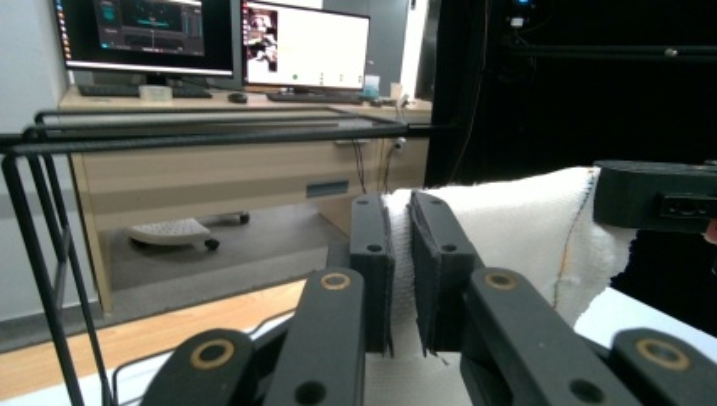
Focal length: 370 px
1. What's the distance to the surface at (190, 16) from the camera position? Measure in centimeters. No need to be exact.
149 cm
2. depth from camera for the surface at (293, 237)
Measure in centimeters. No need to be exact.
199 cm
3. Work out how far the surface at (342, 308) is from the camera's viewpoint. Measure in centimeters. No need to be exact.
6 cm
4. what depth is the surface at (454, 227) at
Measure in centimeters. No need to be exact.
9 cm
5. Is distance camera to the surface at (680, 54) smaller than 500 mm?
no
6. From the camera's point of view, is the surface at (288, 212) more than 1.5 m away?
yes
